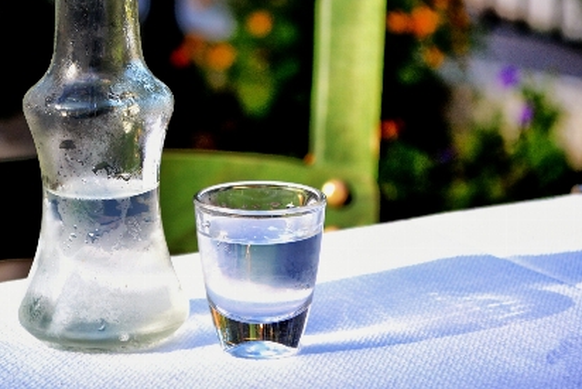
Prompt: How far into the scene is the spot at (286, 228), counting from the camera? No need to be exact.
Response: It's roughly 0.59 meters from the lens.

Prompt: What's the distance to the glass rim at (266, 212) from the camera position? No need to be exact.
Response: The glass rim at (266, 212) sits about 0.58 meters away.

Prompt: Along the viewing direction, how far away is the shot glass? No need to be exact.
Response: It's about 0.59 meters away.

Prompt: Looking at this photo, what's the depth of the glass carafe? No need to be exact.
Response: 0.61 meters, roughly.

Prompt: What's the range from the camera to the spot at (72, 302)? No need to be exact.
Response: The depth is 0.61 meters.

